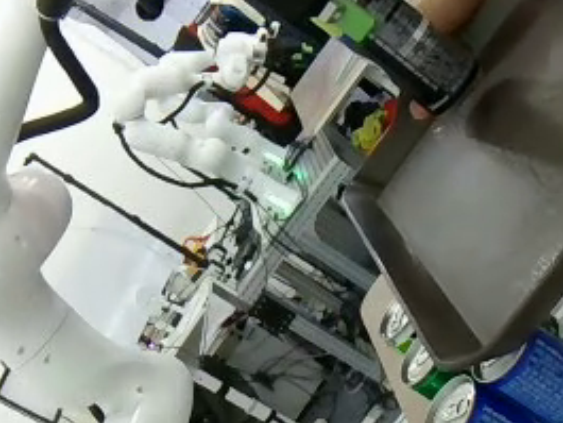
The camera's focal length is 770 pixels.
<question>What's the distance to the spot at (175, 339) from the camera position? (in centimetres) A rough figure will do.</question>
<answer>Roughly 268 cm.</answer>
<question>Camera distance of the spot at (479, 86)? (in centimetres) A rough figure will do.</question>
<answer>Roughly 65 cm.</answer>
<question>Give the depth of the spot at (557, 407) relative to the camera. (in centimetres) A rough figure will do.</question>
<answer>Roughly 45 cm.</answer>
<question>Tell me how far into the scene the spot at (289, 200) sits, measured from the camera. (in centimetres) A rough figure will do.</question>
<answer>Roughly 274 cm.</answer>
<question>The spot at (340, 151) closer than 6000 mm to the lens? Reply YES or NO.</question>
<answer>YES.</answer>
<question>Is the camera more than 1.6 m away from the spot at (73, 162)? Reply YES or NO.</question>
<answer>YES.</answer>
